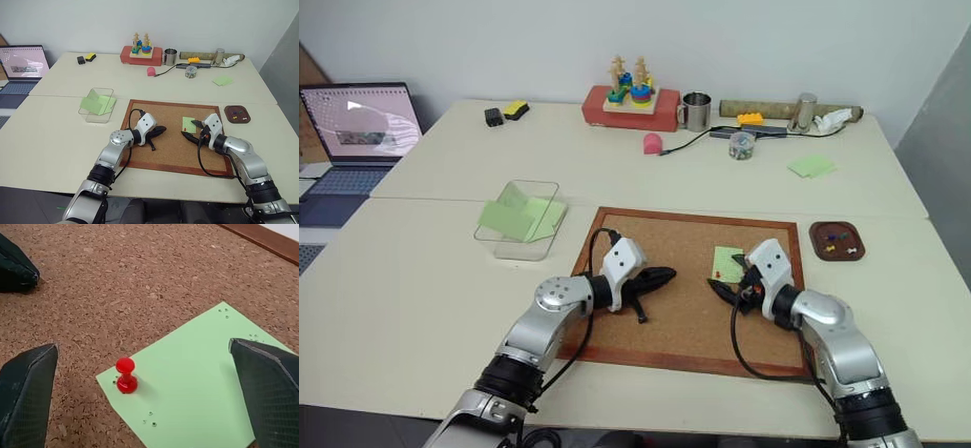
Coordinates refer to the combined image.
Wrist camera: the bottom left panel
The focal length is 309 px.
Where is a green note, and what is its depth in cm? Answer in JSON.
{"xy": [206, 382], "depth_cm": 11.9}
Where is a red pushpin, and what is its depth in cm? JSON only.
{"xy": [125, 375], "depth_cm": 11.2}
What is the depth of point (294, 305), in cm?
14.8
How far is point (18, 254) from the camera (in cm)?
15.3
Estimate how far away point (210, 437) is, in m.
0.104
